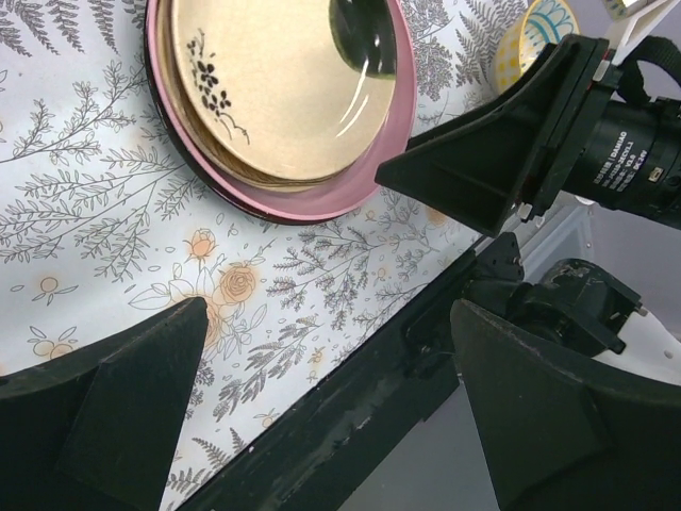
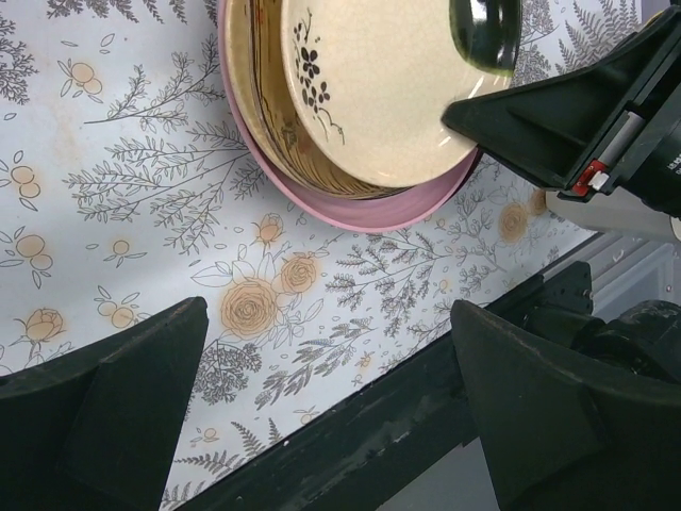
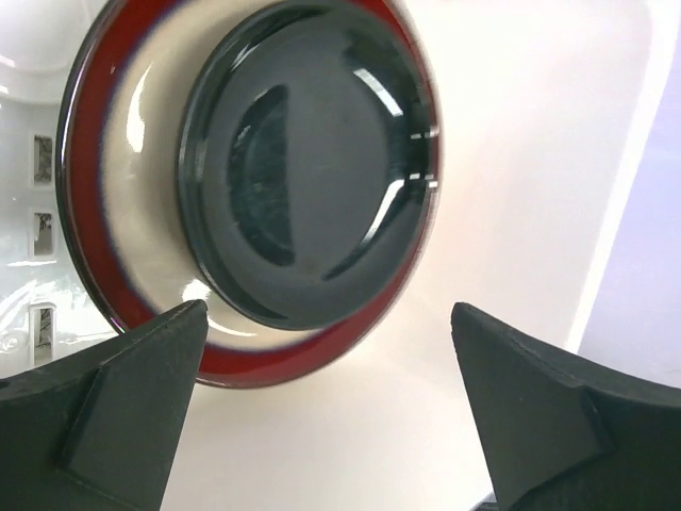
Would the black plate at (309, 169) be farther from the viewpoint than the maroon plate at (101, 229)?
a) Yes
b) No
a) Yes

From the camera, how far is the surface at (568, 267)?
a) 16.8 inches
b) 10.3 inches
b) 10.3 inches

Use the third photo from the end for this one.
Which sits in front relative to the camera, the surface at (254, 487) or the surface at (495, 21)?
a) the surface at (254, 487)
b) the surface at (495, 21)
a) the surface at (254, 487)

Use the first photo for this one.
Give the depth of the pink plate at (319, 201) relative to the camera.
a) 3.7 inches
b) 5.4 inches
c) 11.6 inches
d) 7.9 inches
c) 11.6 inches

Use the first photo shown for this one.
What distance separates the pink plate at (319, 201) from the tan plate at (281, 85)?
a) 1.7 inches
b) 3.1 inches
b) 3.1 inches

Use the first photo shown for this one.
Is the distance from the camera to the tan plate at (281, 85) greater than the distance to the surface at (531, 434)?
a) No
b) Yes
b) Yes

